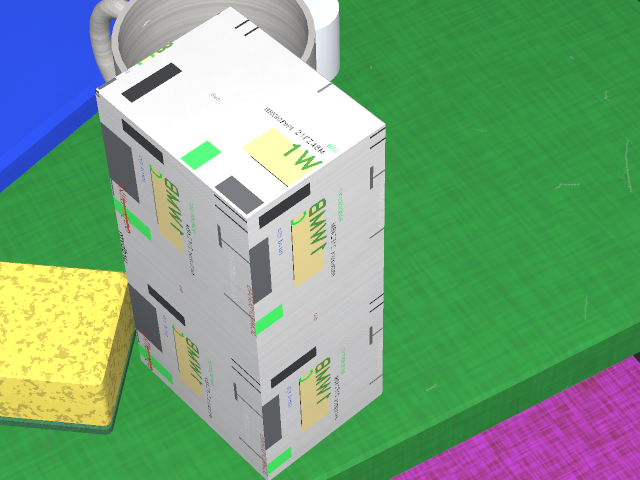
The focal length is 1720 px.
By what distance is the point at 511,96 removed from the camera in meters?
0.886

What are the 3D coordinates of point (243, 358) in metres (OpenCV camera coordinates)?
(-0.030, 0.047, 0.683)

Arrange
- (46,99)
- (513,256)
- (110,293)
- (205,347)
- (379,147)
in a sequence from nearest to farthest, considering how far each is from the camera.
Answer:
(379,147) → (205,347) → (110,293) → (513,256) → (46,99)

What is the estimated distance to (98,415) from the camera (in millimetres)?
745

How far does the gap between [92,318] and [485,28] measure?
29.3 centimetres

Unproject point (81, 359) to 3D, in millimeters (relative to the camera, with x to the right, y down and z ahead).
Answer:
(-102, 51, 734)

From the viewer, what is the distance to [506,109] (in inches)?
34.64

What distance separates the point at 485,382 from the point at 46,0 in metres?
0.338

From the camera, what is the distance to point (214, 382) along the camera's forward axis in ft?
2.374

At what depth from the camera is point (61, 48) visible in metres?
0.911

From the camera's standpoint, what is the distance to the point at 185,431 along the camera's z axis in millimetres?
758

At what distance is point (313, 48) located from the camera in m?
0.763

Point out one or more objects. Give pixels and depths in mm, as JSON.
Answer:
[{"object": "box", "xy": [250, 235], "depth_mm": 615}]

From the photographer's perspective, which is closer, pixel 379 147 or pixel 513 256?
pixel 379 147

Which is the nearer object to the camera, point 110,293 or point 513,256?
point 110,293

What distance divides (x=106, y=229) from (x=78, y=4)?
16.0 cm

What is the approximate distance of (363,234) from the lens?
672mm

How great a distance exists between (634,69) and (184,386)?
0.305 m
